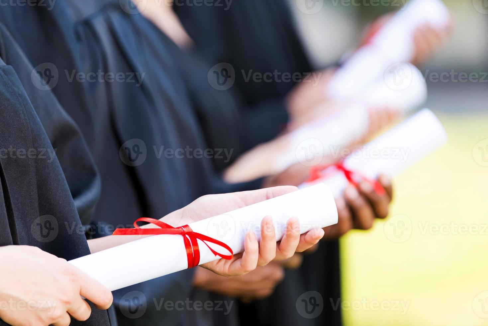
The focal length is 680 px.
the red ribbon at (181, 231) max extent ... 111 millimeters
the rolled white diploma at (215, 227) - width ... 38 millimeters
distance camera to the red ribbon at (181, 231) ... 635 millimeters
